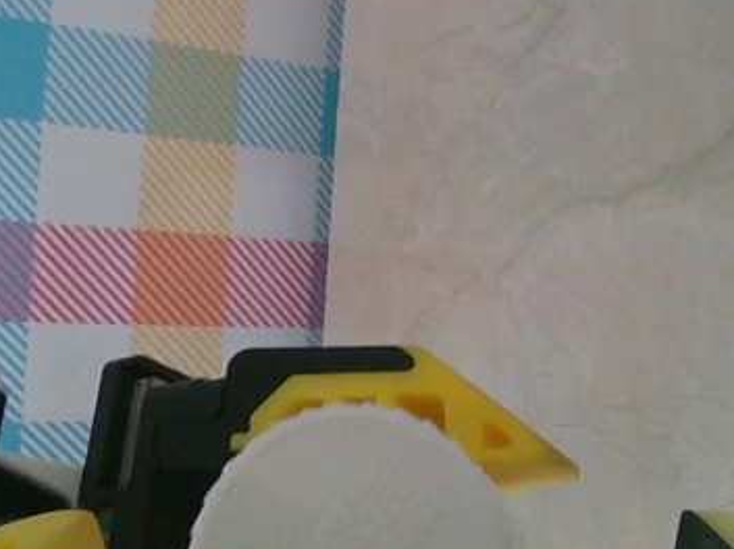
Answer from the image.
Q: Is the spot at 11,516 more in the foreground than the spot at 558,75?
(A) No (B) Yes
A: (B) Yes
Q: how about the spot at 28,3, is it farther than 50 inches from the camera
(A) Yes (B) No
A: (B) No
Q: What's the straight distance from the spot at 558,75 over to the spot at 402,161?
(A) 7.4 inches (B) 3.7 inches
A: (A) 7.4 inches
Q: Need depth of the spot at 560,431 from the camera.
(A) 17.7 inches (B) 31.6 inches
A: (A) 17.7 inches
Q: In terms of distance to the camera, which is greater: the spot at 161,167 or the spot at 651,493?
(A) the spot at 651,493 (B) the spot at 161,167
A: (B) the spot at 161,167
Q: Give me the depth of the spot at 402,161.
(A) 24.8 inches (B) 13.1 inches
A: (A) 24.8 inches
Q: Taking depth into account, what's the distance between the spot at 161,167 and the spot at 651,493?
(A) 11.2 inches (B) 20.9 inches (C) 38.8 inches
A: (B) 20.9 inches
Q: For the log: distance between the spot at 11,516 and the spot at 28,3?
(A) 26.6 inches (B) 13.7 inches
A: (A) 26.6 inches
